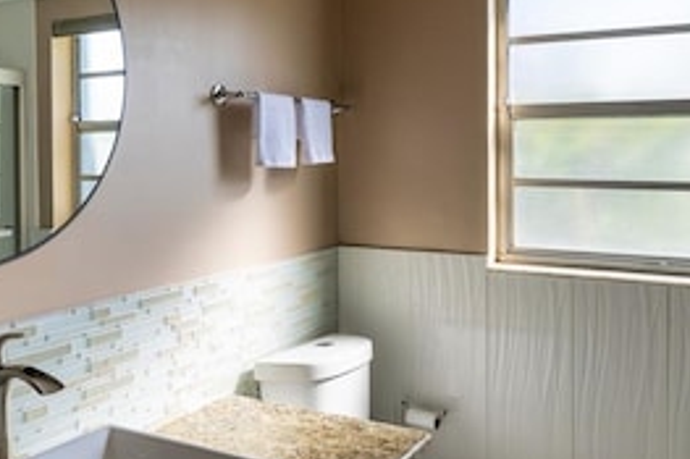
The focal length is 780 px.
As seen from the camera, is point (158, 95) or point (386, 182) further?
point (386, 182)

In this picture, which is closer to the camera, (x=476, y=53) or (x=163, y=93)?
(x=163, y=93)

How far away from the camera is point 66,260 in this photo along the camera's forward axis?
1643 mm

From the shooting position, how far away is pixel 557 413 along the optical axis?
2.46 m

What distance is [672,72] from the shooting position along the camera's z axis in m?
2.42

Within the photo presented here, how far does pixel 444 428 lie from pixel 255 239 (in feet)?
3.01

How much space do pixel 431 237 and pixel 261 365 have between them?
79cm

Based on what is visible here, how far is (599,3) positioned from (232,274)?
141 cm

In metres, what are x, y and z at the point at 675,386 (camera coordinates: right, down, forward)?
(0.94, 0.46, 2.32)

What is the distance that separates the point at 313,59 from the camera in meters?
2.61

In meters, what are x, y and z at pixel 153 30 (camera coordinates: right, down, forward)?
(-0.47, -0.48, 1.88)

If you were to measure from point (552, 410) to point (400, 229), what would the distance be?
2.51 ft

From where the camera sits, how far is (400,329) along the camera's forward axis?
106 inches

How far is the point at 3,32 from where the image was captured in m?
1.50

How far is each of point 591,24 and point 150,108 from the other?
4.68 feet

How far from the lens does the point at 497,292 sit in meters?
2.54

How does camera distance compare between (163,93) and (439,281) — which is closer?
(163,93)

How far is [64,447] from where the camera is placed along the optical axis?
4.73 ft

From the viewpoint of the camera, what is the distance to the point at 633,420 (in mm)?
2370

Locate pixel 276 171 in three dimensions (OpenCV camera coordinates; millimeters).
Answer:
(-220, -176, 2412)

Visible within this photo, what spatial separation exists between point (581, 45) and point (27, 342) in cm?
188
